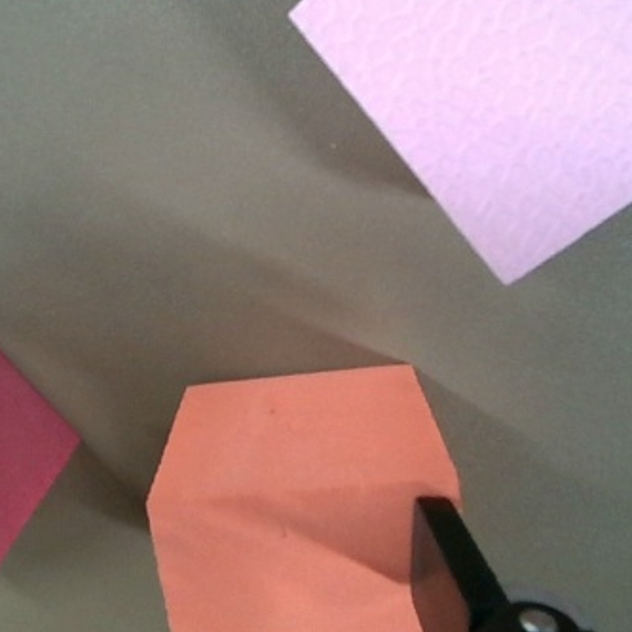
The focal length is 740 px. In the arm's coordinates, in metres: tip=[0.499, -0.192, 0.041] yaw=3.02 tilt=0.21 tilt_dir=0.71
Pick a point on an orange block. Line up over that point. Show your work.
Orange block: pixel (289, 479)
Where the gripper would land: (196, 533)
Gap right in the picture: about 0.021 m
Gap up in the picture: about 0.018 m
Picture right, in the arm's axes = (cos(yaw), sin(yaw)) = (cos(3.02), sin(3.02)) = (-0.993, 0.121)
Picture up, in the arm's axes = (-sin(yaw), cos(yaw)) = (-0.121, -0.993)
Move = gap right * picture right + gap up * picture up = 0.021 * (-0.993, 0.121) + 0.018 * (-0.121, -0.993) = (-0.023, -0.015) m
Goal = tip + move = (0.499, -0.192) + (-0.023, -0.015) = (0.476, -0.207) m
Length of the move = sqrt((-0.023)^2 + (-0.015)^2) = 0.027 m
Lined up already (within 0.02 m)? 0.027 >= 0.02, so no
